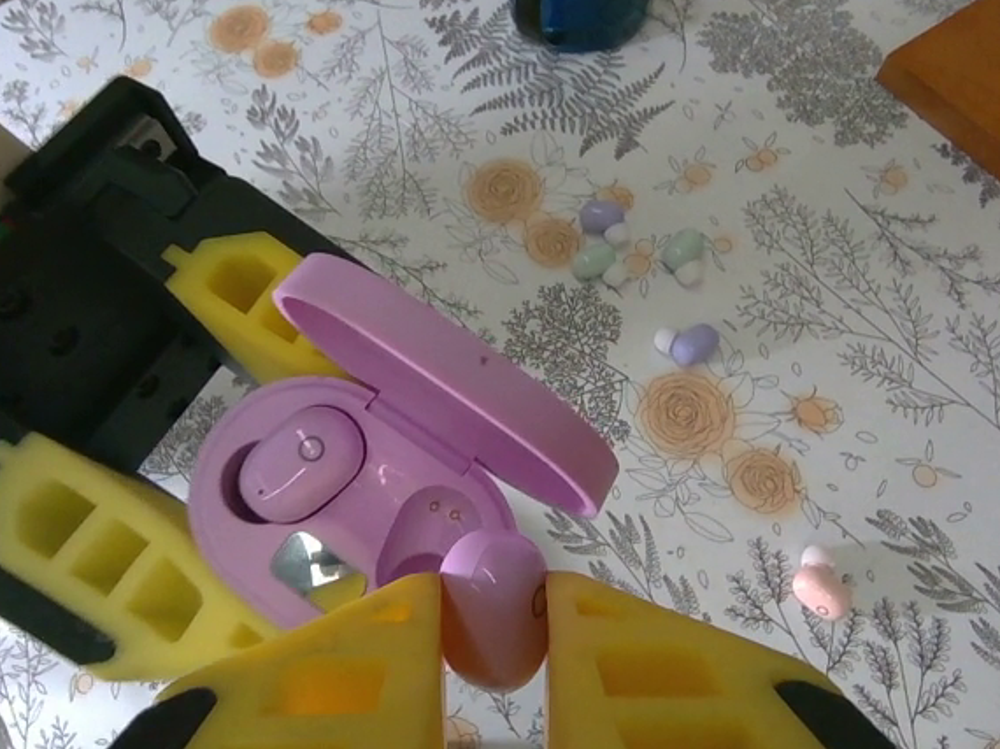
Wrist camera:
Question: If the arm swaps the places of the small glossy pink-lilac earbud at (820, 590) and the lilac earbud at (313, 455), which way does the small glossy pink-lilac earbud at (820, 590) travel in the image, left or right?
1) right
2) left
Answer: 2

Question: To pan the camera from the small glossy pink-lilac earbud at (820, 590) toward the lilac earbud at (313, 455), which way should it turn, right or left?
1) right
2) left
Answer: 2

